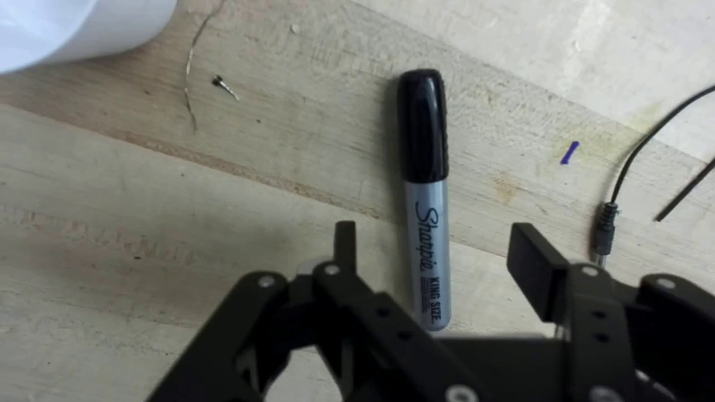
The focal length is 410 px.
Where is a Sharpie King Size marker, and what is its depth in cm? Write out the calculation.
Pixel: (427, 234)
Opposite edges: (405, 201), (447, 199)
Size in the image = sqrt((447 - 405)^2 + (201 - 199)^2) = 42 px
Actual size: about 2.1 cm
Distance from the camera = focal length * actual size / size in the image = 410 * 2.1 / 42 = 20.5 cm
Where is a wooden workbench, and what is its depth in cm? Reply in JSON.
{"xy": [139, 312], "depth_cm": 21.6}
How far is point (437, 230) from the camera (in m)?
0.210
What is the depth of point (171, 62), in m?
0.176
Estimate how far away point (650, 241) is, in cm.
25.6
